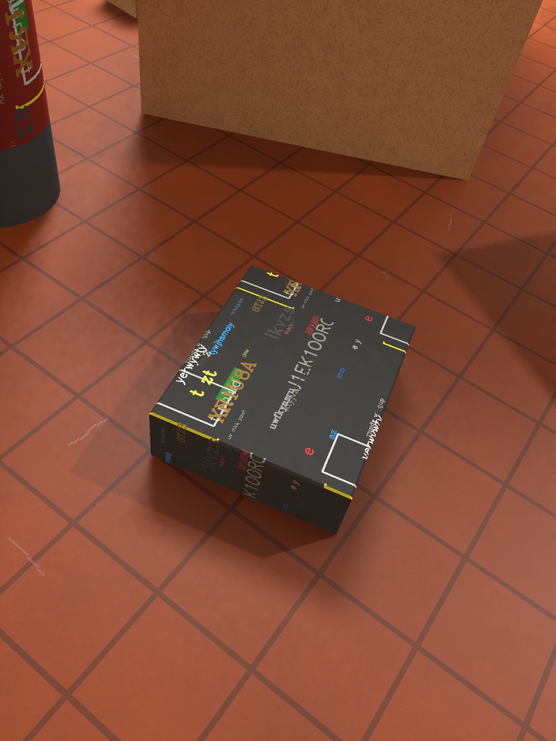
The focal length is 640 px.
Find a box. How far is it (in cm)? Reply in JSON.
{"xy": [283, 396], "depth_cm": 22.8}
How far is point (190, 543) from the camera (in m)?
0.219
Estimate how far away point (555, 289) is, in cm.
33.0
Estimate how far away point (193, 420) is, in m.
0.217
